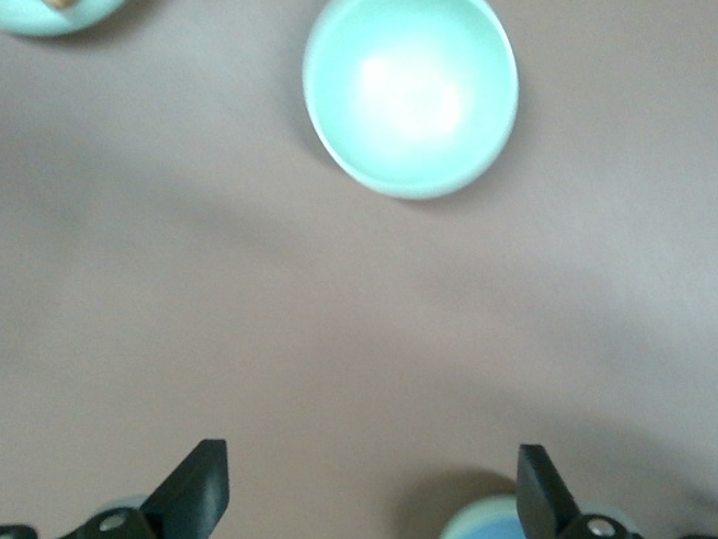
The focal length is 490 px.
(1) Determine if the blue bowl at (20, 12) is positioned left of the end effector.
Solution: yes
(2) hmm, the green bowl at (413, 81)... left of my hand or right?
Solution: right
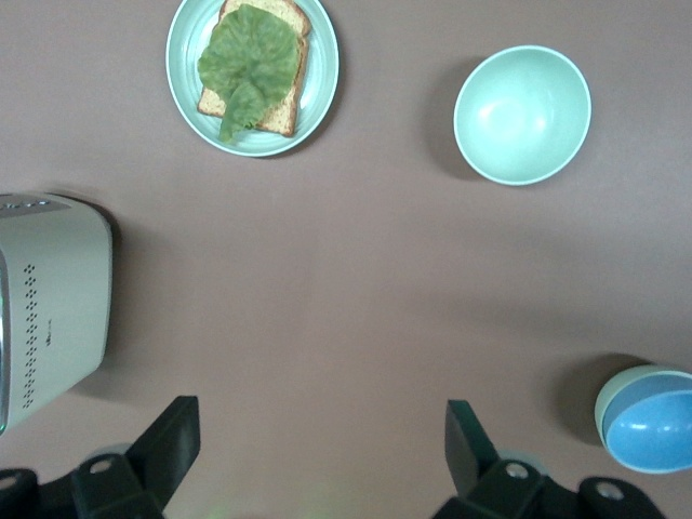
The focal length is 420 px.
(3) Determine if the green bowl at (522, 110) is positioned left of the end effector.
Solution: no
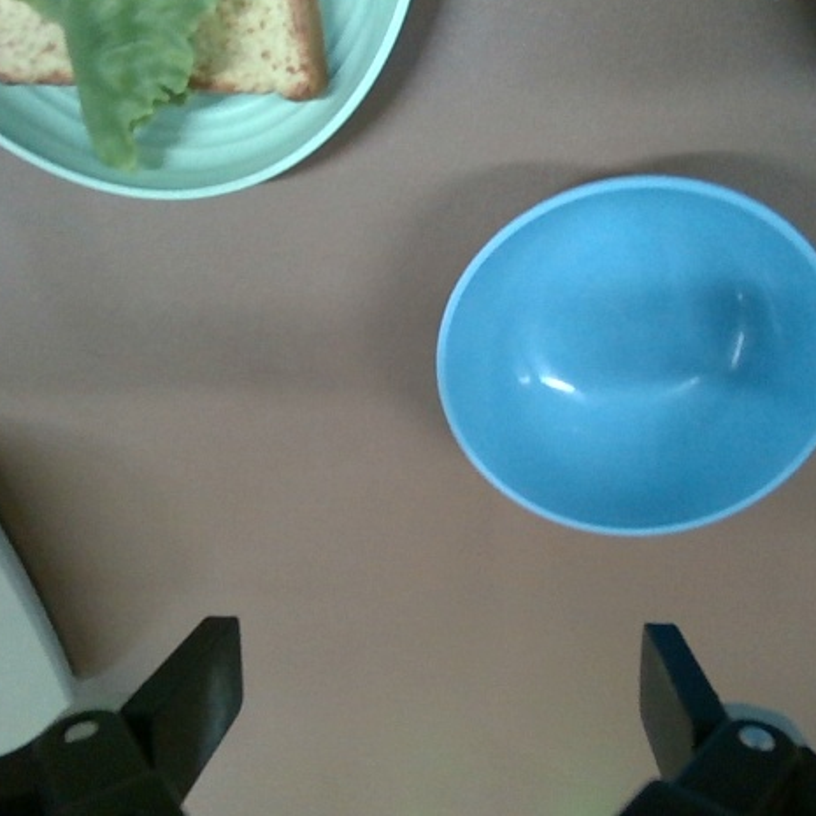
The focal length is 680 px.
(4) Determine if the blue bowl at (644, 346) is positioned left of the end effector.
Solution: no
